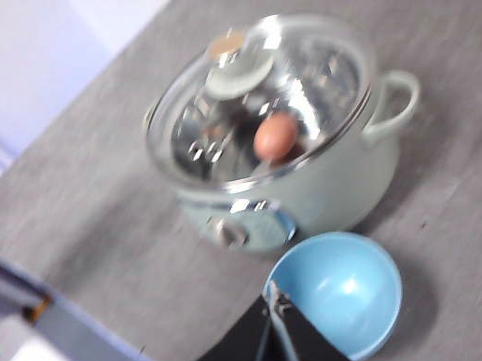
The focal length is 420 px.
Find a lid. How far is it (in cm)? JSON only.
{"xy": [304, 65], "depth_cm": 46.1}
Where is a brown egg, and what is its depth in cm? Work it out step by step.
Pixel: (275, 139)
Endpoints: (261, 158), (289, 116)
Size in the image = √((289 - 261)² + (158 - 116)²) = 50 px
Physical size ≈ 5.6 cm
Distance = focal length · physical size / size in the image = 420 · 5.6 / 50 = 47.0 cm
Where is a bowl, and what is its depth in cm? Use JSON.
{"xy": [337, 275], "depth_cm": 40.4}
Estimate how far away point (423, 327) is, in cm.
36.5
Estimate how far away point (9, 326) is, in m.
0.565
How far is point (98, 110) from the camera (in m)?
0.797
